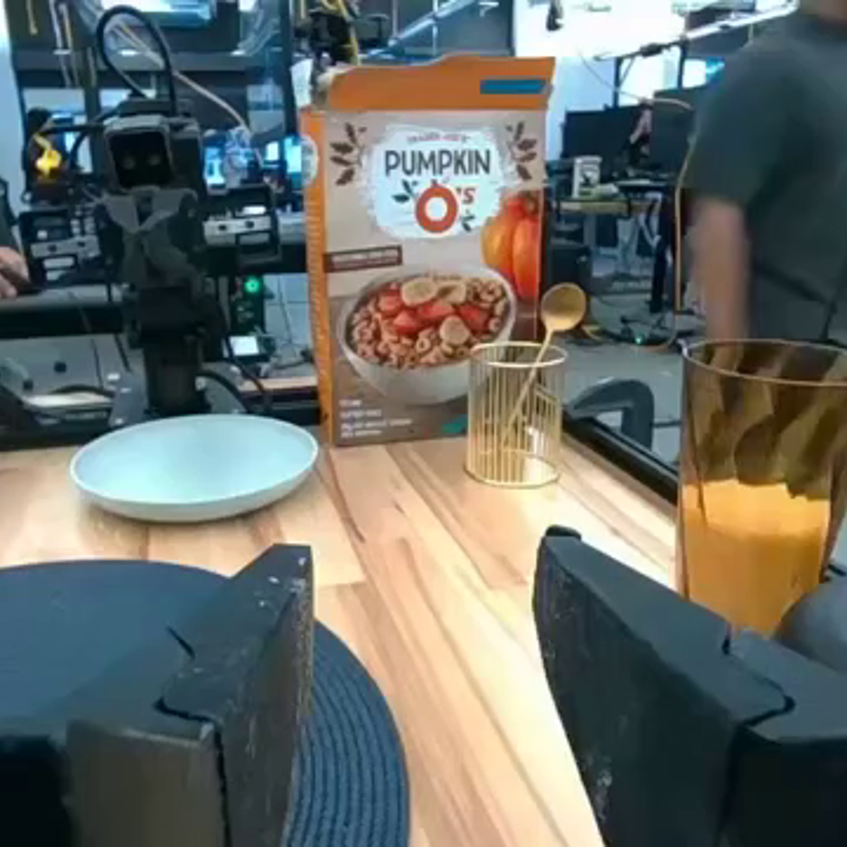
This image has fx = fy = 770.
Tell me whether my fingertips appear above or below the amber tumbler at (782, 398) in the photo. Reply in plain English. In the photo, the fingertips are below the amber tumbler at (782, 398).
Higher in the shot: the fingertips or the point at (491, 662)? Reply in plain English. The fingertips are higher in the shot.
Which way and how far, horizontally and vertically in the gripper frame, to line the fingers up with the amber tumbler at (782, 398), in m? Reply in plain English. Aligning the claw with the amber tumbler at (782, 398) in the gripper frame takes 0.177 meters right and 0.051 meters down.
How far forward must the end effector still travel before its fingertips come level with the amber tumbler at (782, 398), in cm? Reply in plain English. The along-axis distance from the fingertips to the amber tumbler at (782, 398) works out to 22.3 centimeters.
